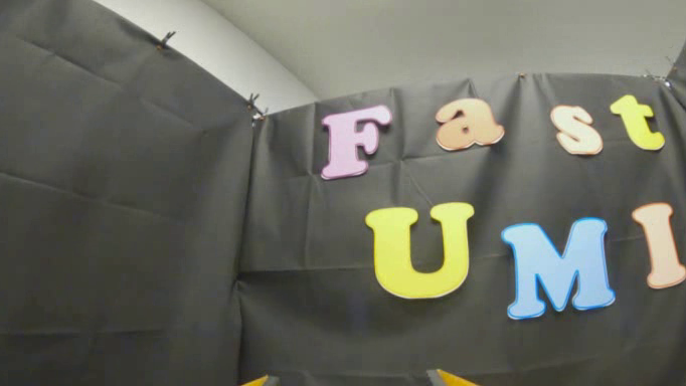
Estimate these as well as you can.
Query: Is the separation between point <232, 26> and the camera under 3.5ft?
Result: No.
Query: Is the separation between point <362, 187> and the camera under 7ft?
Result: Yes.
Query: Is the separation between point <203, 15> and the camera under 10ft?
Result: Yes.
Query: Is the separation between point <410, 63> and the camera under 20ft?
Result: Yes.
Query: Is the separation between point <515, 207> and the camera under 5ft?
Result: Yes.
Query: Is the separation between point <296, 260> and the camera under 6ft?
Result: Yes.
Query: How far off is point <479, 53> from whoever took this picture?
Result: 8.4ft.
